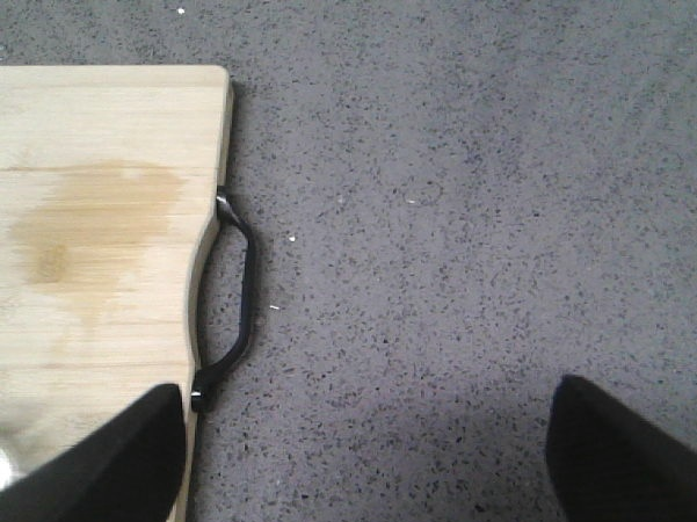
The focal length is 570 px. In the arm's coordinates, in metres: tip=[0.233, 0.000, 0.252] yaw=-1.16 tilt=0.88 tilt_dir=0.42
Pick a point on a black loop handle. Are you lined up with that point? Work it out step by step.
Black loop handle: at (207, 376)
Going straight down, the gripper lands at: (386, 506)
Error right in the image: about -0.075 m
Error up in the image: about 0.052 m
Image right, in the arm's axes = (cos(yaw), sin(yaw)) = (cos(-1.16), sin(-1.16)) = (0.399, -0.917)
Image up, in the arm's axes = (-sin(yaw), cos(yaw)) = (0.917, 0.399)
Move = error right * image right + error up * image up = -0.075 * (0.399, -0.917) + 0.052 * (0.917, 0.399) = (0.018, 0.090) m
New position = tip + move = (0.233, 0.000) + (0.018, 0.090) = (0.251, 0.090) m
Distance to move = sqrt(0.018^2 + 0.090^2) = 0.092 m
Lined up (within 0.02 m)? 0.092 >= 0.02, so no
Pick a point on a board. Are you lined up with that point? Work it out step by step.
Board: at (114, 150)
Going straight down, the gripper lands at: (386, 506)
Error right in the image: about -0.134 m
Error up in the image: about 0.173 m
Image right, in the arm's axes = (cos(yaw), sin(yaw)) = (cos(-1.16), sin(-1.16)) = (0.399, -0.917)
Image up, in the arm's axes = (-sin(yaw), cos(yaw)) = (0.917, 0.399)
Move = error right * image right + error up * image up = -0.134 * (0.399, -0.917) + 0.173 * (0.917, 0.399) = (0.105, 0.192) m
New position = tip + move = (0.233, 0.000) + (0.105, 0.192) = (0.338, 0.192) m
Distance to move = sqrt(0.105^2 + 0.192^2) = 0.219 m
Lined up (within 0.02 m)? 0.219 >= 0.02, so no
